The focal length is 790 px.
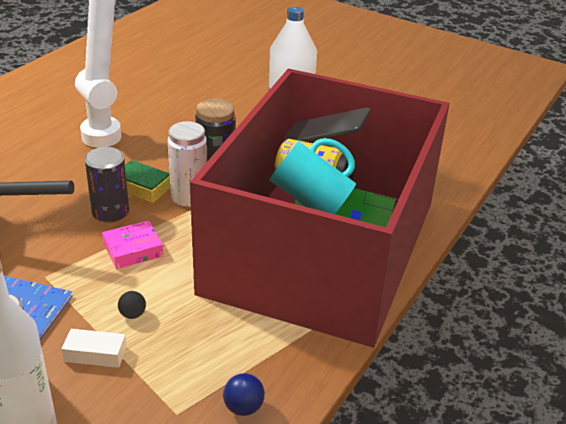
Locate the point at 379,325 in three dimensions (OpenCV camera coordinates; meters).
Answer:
(0.145, 0.171, 1.185)

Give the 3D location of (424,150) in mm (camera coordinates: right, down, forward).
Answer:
(223, -97, 1235)

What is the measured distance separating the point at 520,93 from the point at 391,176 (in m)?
0.58

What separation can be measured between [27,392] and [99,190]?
484 millimetres

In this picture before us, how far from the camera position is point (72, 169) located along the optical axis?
5.067 feet

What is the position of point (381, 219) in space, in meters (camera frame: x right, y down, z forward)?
(0.164, 0.012, 1.321)

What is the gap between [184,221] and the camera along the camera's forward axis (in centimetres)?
142.5

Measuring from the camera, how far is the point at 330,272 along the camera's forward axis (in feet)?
3.74

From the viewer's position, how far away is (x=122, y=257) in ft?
4.28

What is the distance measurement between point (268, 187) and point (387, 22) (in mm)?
913

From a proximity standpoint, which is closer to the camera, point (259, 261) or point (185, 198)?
point (259, 261)

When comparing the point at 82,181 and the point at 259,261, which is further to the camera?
the point at 82,181

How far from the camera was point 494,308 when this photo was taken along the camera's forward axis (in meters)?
2.17

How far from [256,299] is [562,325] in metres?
1.22

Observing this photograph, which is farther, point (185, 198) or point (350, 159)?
point (185, 198)

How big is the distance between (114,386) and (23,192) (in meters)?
0.36

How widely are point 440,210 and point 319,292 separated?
0.41 m

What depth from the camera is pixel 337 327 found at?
119.7 centimetres

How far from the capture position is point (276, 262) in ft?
3.83

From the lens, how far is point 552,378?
1.97m

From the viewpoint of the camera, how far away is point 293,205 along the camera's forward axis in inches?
43.47
